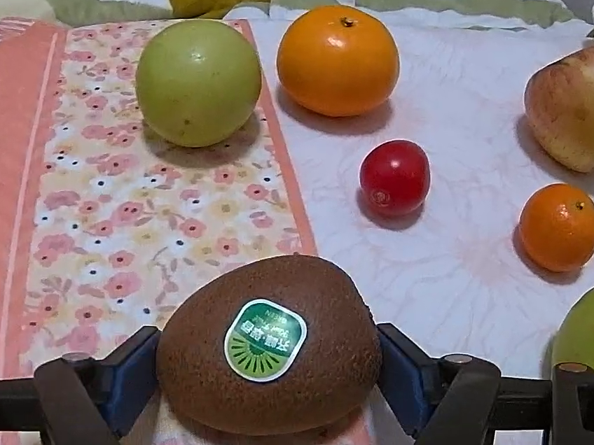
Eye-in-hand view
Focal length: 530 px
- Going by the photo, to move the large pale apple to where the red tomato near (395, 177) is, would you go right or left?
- left
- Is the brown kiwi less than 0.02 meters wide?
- no
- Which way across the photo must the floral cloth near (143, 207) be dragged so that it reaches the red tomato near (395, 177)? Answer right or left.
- right
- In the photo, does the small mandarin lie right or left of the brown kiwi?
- right
